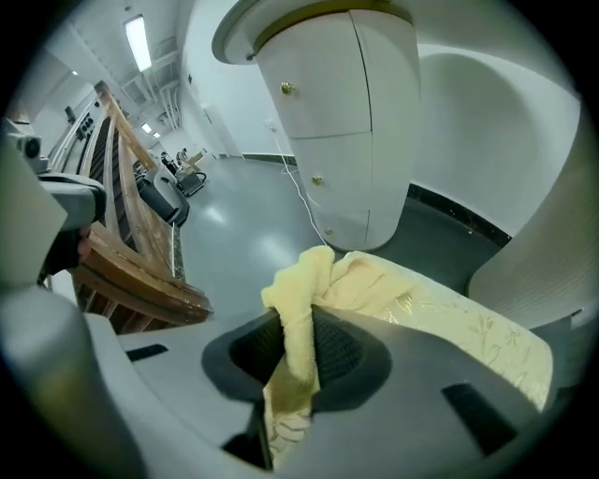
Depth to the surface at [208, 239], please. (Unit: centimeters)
It's roughly 102.5 centimeters from the lens.
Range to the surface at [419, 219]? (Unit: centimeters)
Looks like 58.1 centimeters.
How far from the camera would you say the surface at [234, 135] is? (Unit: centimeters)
Around 177.0 centimeters.
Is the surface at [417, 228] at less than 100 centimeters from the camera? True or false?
true
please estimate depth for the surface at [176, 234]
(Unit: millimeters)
Around 1153 millimeters.
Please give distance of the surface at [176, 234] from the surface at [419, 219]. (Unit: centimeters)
It comes to 192.5 centimeters.
